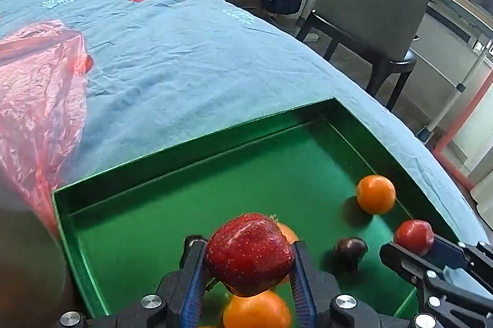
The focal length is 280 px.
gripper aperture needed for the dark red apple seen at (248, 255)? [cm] approximately 3.2 centimetres
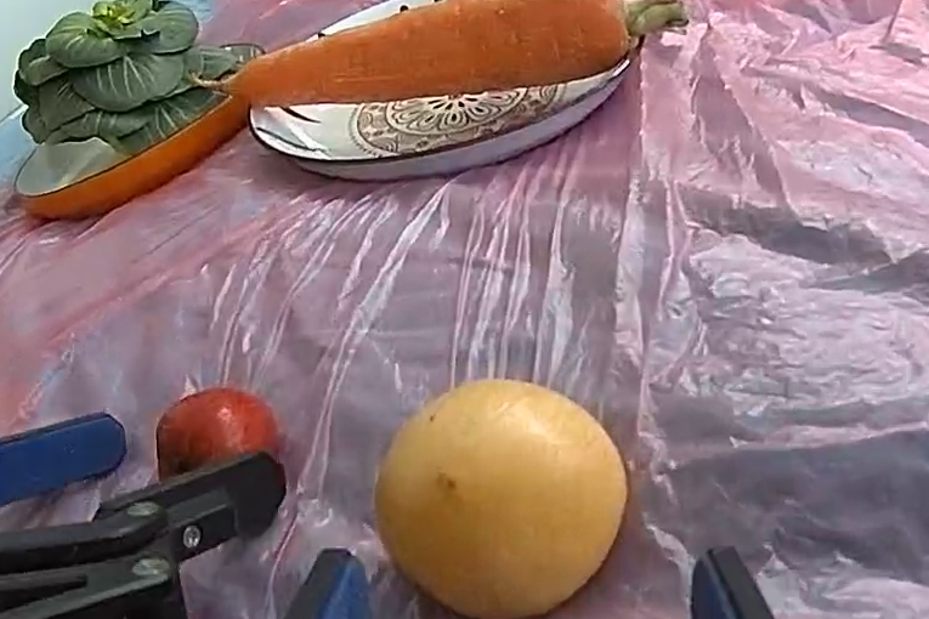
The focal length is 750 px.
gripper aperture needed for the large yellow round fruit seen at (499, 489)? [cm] approximately 5.0 centimetres
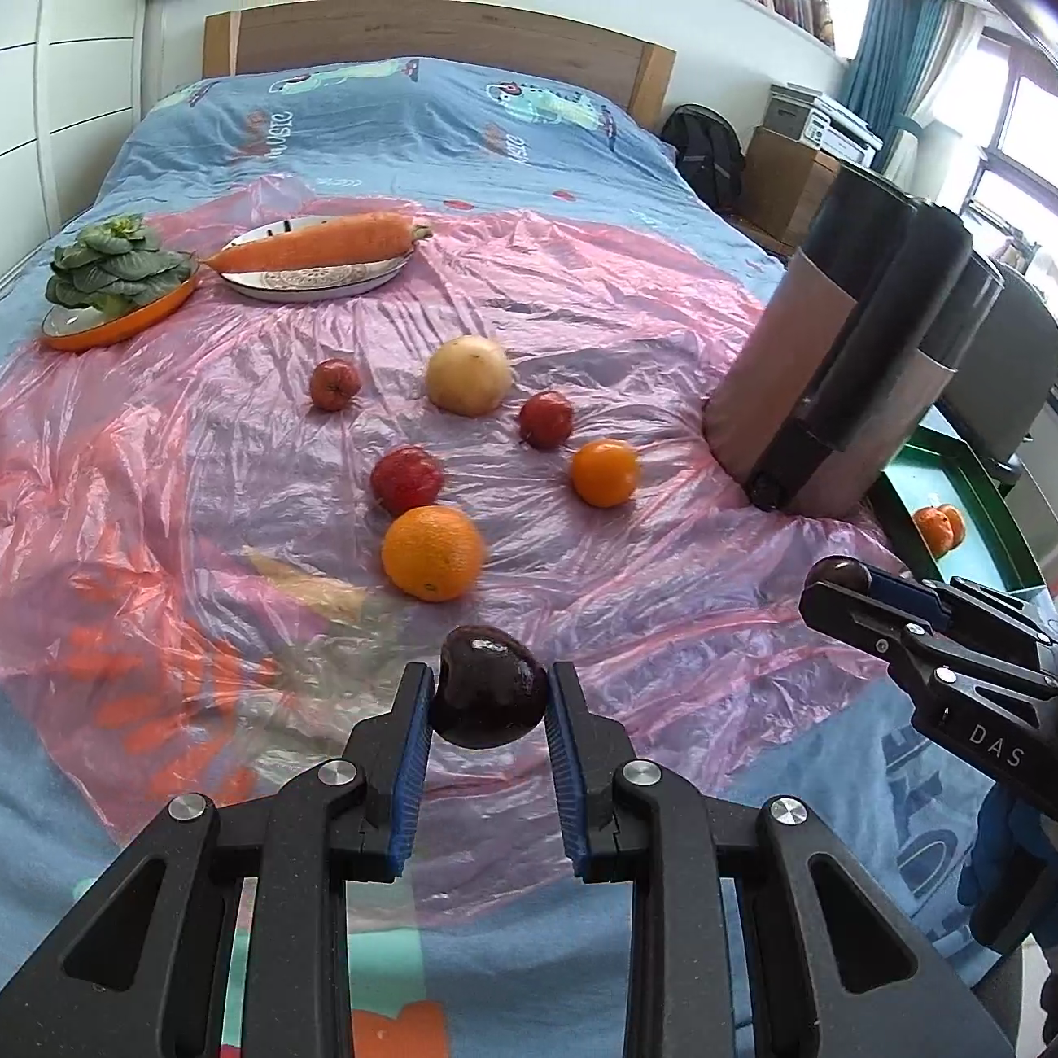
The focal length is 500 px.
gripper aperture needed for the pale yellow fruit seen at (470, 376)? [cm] approximately 5.3 centimetres
